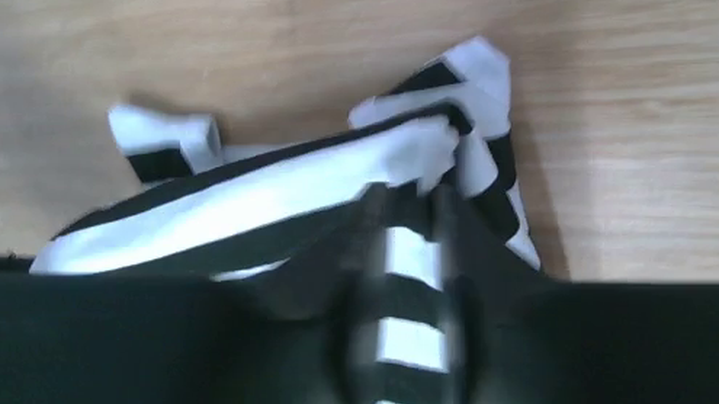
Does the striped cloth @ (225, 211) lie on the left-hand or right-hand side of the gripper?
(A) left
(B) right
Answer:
A
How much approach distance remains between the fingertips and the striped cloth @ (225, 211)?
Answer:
9mm
